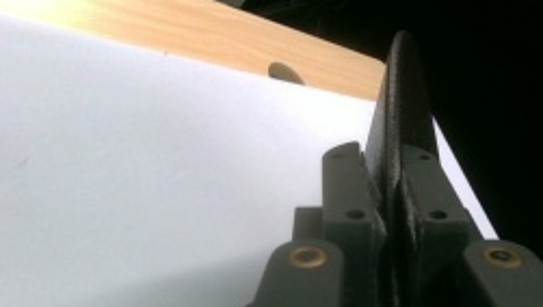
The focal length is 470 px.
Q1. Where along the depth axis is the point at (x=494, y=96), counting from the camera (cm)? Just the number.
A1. 123.6

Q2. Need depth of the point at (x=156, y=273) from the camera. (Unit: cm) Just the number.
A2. 23.9

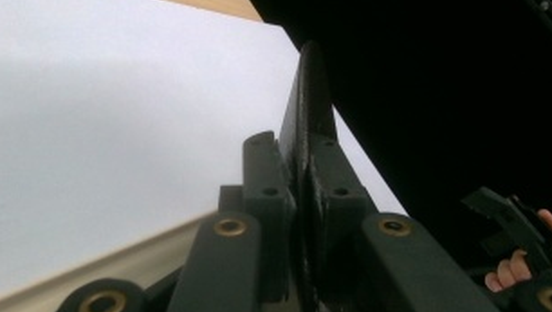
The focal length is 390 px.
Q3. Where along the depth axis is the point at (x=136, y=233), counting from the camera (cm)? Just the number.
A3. 24.0

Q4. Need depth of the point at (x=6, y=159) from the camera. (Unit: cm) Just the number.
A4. 20.3

